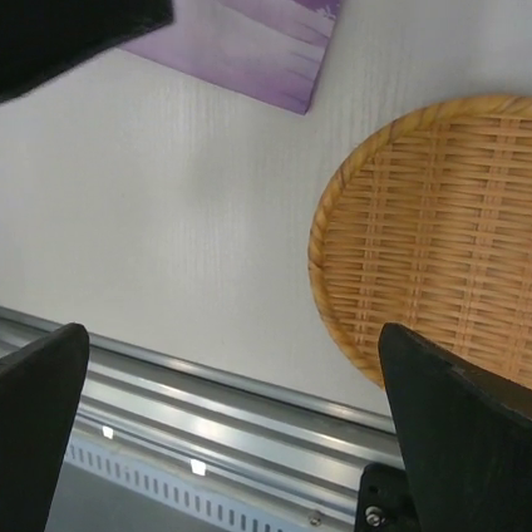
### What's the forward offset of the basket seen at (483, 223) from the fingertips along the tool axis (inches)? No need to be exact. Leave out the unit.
4

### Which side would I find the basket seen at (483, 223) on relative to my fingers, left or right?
right

